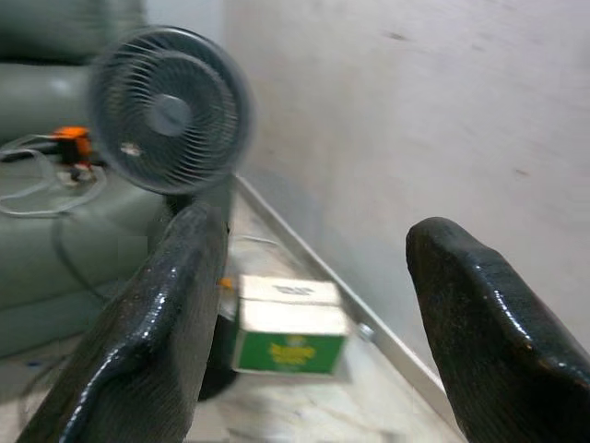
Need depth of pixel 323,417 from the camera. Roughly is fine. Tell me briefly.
It's about 0.91 m away.
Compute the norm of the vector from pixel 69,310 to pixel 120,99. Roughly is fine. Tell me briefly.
~0.56 m
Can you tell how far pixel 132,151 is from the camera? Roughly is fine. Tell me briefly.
0.59 m.
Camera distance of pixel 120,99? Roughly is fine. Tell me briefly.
Roughly 0.57 m.
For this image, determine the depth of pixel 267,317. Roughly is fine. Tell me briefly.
0.93 m from the camera.
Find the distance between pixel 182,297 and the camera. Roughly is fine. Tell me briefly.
About 0.06 m from the camera.
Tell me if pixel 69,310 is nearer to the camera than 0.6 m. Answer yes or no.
no
